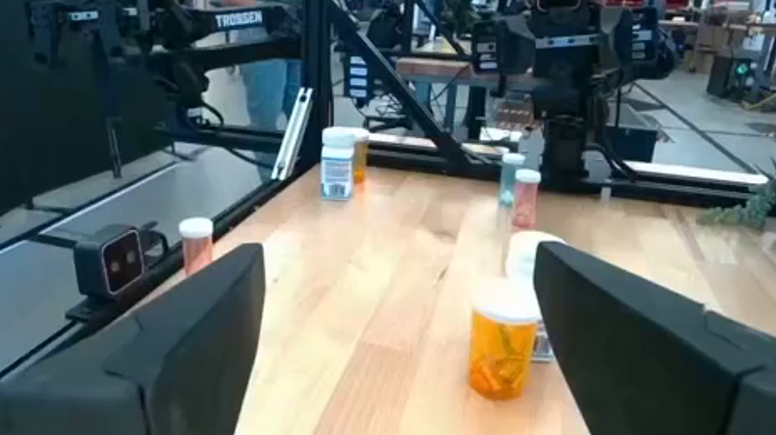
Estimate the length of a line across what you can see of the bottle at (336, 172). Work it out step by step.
Real span ~ 8.9 cm
Endpoints: (335, 199), (339, 127)
Span in pixels = sqrt((339 - 335)**2 + (199 - 127)**2) = 72 px
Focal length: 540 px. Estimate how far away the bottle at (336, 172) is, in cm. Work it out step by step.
Distance from the camera = focal length * real span / span in pixels = 540 * 8.9 / 72 = 66.8 cm
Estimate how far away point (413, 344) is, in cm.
40.2
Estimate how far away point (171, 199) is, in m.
2.821
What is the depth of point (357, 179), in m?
0.734
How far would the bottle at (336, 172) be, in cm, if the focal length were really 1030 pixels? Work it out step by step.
Distance from the camera = focal length * real span / span in pixels = 1030 * 8.9 / 72 = 127.3 cm
